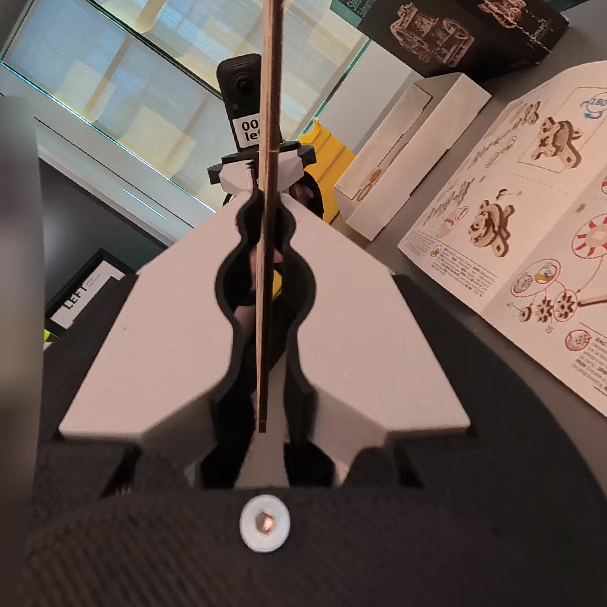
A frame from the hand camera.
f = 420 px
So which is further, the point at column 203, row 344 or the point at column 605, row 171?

point at column 605, row 171

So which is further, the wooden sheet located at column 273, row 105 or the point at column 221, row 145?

point at column 221, row 145

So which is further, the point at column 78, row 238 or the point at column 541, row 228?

point at column 78, row 238

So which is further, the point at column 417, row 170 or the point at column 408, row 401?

point at column 417, row 170

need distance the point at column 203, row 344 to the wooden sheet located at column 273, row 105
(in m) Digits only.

0.071

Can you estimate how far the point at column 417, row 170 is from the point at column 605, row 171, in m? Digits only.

0.202

